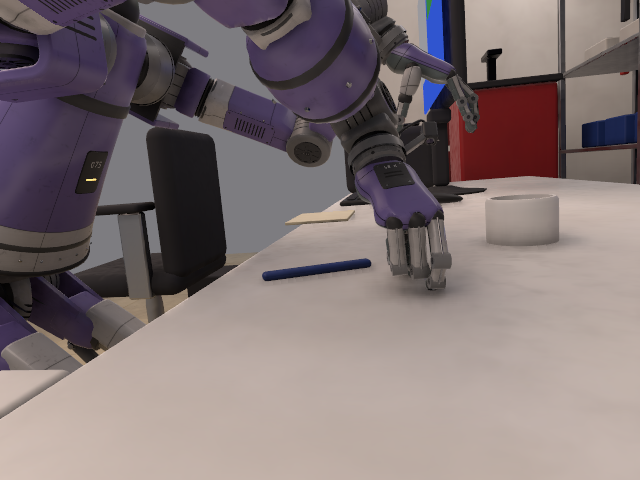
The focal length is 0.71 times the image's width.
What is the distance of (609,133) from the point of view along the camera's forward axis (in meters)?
2.70

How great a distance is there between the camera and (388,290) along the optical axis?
47.4cm

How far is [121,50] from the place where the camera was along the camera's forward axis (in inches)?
26.69

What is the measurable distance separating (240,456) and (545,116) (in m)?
3.17

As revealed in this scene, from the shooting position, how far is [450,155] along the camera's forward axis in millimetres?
3529

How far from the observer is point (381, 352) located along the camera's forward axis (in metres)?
0.32

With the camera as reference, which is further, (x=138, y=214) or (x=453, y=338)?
(x=138, y=214)

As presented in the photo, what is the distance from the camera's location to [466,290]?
0.45 metres

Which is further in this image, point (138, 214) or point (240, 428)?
point (138, 214)

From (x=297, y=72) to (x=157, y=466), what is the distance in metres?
0.33

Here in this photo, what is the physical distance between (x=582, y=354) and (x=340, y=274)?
0.31 metres

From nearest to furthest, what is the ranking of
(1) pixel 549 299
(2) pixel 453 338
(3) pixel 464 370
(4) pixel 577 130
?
(3) pixel 464 370, (2) pixel 453 338, (1) pixel 549 299, (4) pixel 577 130

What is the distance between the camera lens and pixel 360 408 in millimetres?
246

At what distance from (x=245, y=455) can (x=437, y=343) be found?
0.16m

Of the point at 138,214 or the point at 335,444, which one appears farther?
the point at 138,214

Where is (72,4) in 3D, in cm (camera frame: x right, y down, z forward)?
(-22.0, -20.9, 41.1)

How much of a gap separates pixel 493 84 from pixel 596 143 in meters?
0.74

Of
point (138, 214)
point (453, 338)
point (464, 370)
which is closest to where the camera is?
point (464, 370)

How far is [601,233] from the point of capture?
2.266 feet

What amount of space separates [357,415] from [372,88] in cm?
33.3

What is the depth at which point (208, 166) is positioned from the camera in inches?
75.34

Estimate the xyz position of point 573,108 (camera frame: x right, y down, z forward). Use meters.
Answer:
(2.151, -1.116, 3.928)

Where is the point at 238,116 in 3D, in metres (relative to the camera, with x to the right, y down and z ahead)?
(-0.160, -0.242, 0.908)
